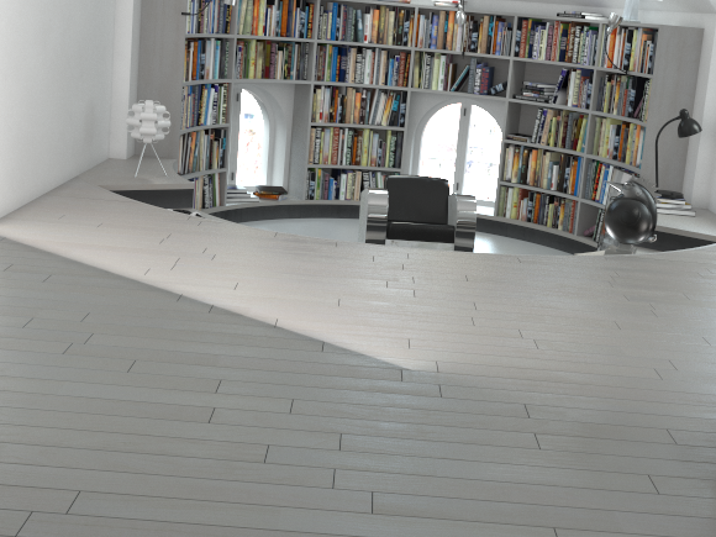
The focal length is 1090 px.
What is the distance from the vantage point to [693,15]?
8.52 meters

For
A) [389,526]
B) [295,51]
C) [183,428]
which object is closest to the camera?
[389,526]

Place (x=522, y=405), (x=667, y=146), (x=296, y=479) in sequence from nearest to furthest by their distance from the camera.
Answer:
(x=296, y=479) < (x=522, y=405) < (x=667, y=146)

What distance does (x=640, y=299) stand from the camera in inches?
211

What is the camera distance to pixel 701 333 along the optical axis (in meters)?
4.84

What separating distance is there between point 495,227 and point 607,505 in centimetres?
727

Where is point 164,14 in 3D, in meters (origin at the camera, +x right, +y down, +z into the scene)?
(-1.48, -1.95, 8.34)

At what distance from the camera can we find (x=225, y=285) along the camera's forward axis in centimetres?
498

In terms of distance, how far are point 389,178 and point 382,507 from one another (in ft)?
19.1

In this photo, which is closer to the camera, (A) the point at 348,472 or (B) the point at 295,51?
(A) the point at 348,472

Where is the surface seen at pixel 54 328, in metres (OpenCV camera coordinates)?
(-1.14, 0.22, 4.17)

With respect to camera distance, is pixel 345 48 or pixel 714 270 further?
pixel 345 48

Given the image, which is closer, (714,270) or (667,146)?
(714,270)

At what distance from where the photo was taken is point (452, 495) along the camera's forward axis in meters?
3.03

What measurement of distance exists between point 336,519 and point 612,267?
11.7 ft

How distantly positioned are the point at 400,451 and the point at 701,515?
34.3 inches

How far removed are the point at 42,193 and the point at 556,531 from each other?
15.4 feet

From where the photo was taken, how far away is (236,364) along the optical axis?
3939 mm

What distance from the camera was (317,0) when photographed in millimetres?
9761

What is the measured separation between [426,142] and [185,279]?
29256mm

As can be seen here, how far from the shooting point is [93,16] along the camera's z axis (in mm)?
7458

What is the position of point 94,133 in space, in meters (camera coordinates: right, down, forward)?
(-1.88, -0.96, 7.81)

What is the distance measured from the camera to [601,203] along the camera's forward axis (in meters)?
9.30
